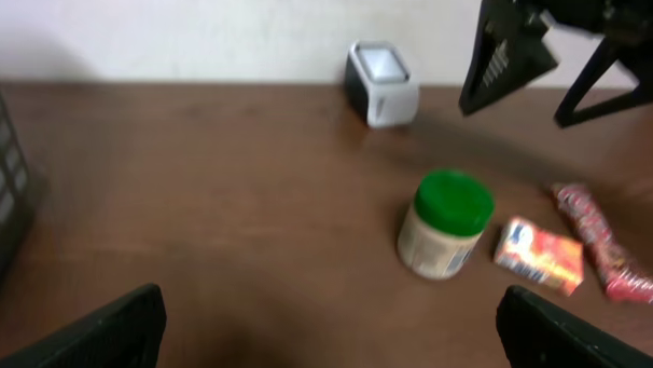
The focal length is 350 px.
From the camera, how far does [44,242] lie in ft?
1.02

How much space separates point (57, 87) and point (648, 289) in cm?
76.5

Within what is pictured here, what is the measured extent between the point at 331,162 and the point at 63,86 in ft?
1.36

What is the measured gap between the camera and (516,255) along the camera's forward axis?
338 millimetres

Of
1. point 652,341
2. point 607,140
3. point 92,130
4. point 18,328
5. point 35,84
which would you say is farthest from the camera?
point 607,140

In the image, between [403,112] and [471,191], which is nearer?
[471,191]

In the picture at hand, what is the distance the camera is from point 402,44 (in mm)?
622

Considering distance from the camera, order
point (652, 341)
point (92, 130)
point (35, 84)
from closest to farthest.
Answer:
1. point (652, 341)
2. point (92, 130)
3. point (35, 84)

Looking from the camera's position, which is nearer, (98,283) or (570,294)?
(98,283)

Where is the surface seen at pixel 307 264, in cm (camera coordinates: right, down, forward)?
(-1.7, 7.5, 32.7)

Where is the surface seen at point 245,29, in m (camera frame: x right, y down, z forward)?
(-0.127, -0.240, 0.542)

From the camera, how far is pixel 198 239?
335 millimetres

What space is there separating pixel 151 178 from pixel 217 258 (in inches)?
5.40

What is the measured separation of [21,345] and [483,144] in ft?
1.86

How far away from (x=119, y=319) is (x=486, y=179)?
468 millimetres

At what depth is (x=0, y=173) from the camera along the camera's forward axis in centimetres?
26.3

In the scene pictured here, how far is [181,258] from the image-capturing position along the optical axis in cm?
31.6

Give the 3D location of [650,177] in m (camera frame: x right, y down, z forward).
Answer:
(0.488, -0.010, 0.519)

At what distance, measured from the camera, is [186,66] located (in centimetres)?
55.7

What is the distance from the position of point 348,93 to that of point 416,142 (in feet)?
0.49

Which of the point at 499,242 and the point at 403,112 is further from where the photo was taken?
the point at 403,112

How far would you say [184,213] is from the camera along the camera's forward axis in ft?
1.17

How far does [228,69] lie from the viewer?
576mm
